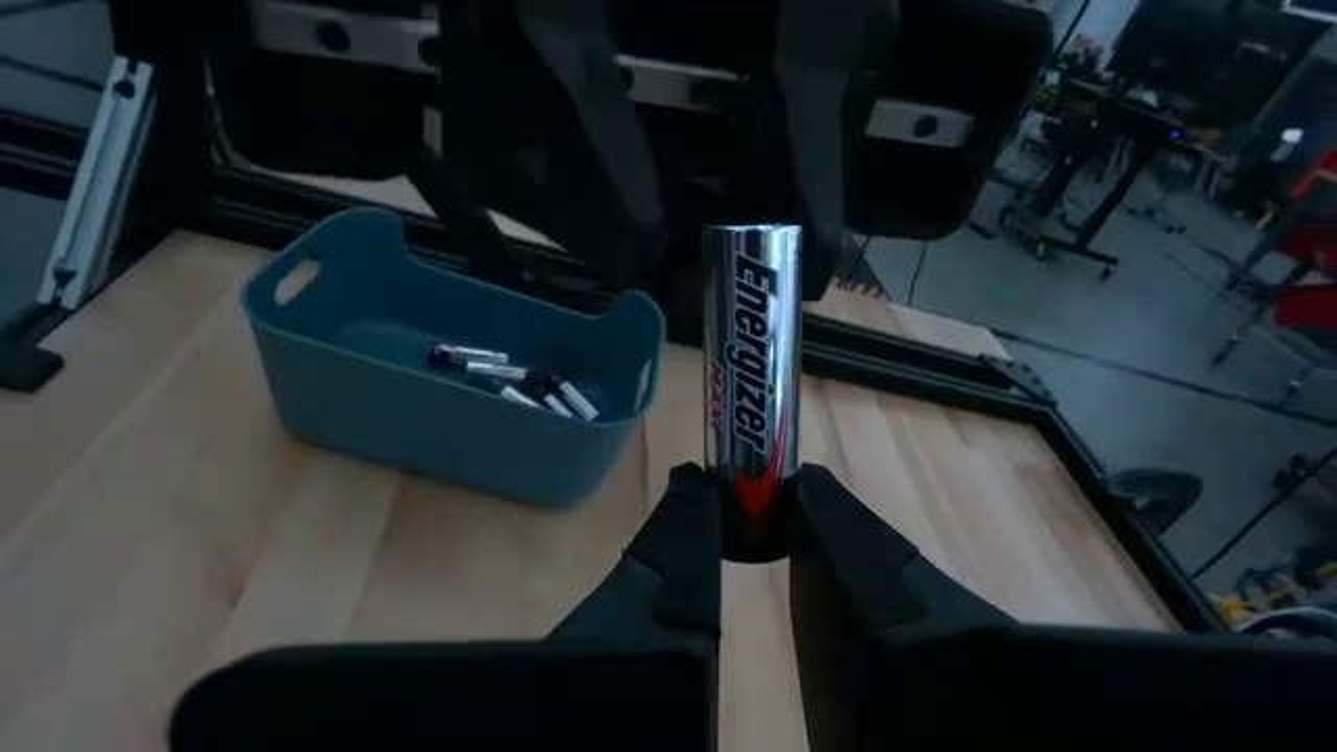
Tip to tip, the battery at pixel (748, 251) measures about 4.7 centimetres.
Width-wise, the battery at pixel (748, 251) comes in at 1.3 centimetres.
